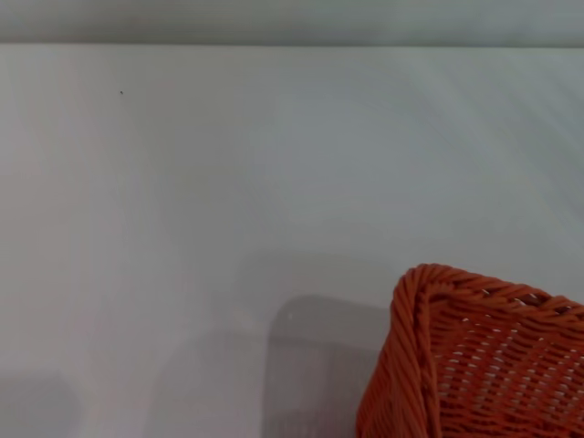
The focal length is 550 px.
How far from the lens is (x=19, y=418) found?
27.2 cm

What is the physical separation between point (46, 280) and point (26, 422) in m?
0.077

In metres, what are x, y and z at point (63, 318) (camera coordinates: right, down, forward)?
(-0.120, 0.052, 0.303)

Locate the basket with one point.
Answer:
(474, 365)

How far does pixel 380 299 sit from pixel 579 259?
17.9cm

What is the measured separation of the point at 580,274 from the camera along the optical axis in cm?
41.8

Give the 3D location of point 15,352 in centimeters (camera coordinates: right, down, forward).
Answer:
(-13.9, 6.8, 28.9)

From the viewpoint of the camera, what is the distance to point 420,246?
1.258 ft

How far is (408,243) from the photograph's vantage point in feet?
1.257

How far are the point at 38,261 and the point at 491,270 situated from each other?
0.294 meters

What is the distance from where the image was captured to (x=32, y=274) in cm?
31.4

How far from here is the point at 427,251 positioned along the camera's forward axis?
0.383 meters

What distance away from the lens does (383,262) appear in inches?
14.52

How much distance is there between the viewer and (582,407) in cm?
31.1
